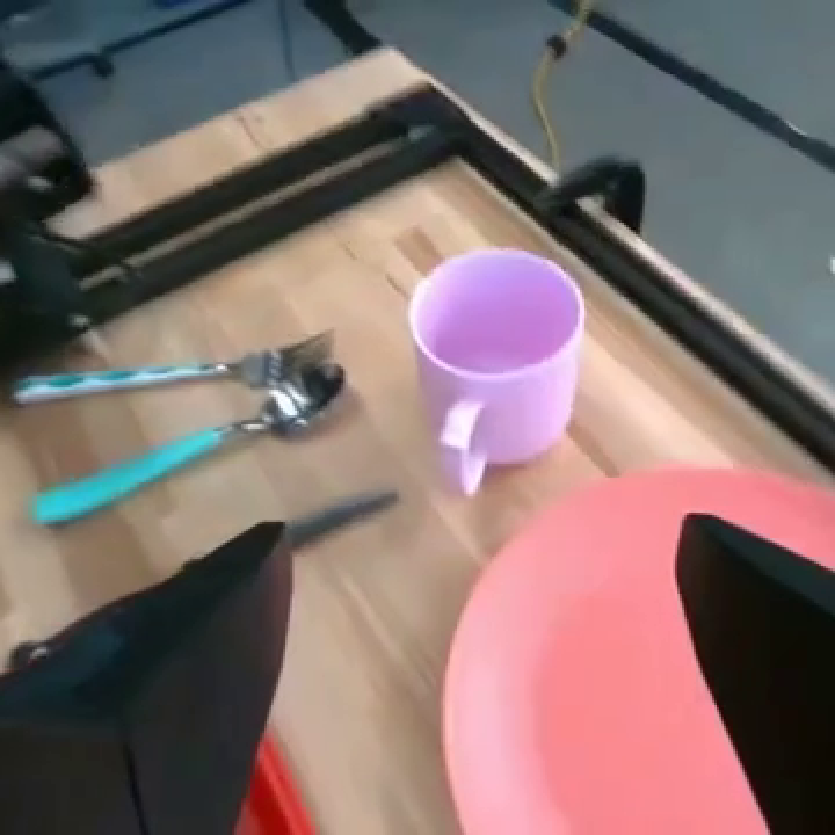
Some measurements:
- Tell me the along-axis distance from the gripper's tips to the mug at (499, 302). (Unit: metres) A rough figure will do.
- 0.31 m.
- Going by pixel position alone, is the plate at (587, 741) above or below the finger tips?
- Below.
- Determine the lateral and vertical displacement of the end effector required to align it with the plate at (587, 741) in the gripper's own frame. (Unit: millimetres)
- 65 mm to the right, then 194 mm down.
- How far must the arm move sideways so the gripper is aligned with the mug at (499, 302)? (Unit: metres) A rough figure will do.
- 0.04 m to the right.
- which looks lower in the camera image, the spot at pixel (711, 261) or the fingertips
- The fingertips.
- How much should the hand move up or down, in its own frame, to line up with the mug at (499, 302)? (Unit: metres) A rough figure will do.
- 0.03 m down.
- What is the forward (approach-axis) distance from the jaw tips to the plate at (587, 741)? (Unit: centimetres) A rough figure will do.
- 16 cm.
